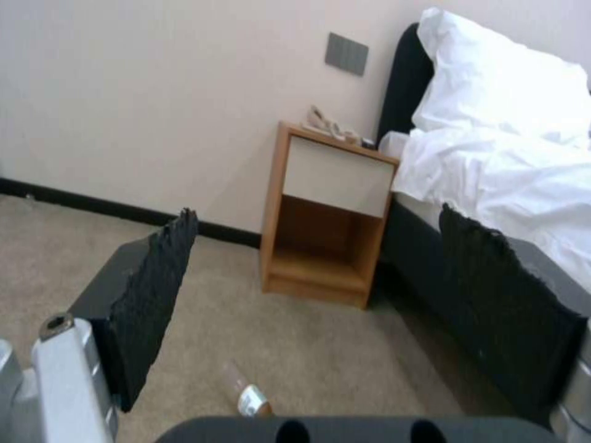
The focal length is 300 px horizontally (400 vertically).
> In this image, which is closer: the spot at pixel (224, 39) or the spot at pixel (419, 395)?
spot at pixel (419, 395)
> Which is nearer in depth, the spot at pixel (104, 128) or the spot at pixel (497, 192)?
spot at pixel (497, 192)
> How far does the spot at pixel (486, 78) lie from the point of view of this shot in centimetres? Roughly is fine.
111
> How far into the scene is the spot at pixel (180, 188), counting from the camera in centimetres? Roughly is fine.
125
